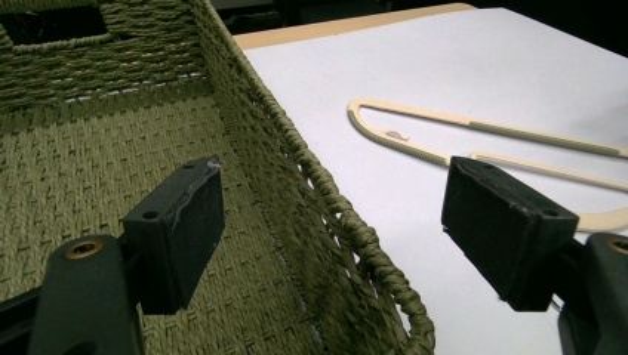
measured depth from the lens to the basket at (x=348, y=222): 12 cm
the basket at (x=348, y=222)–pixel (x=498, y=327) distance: 16 cm
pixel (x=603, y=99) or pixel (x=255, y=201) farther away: Pixel (x=603, y=99)
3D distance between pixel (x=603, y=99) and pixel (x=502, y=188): 49 cm
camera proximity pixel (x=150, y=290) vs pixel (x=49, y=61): Pixel (x=150, y=290)
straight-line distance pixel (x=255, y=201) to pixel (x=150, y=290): 19 cm
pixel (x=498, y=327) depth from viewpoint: 21 cm
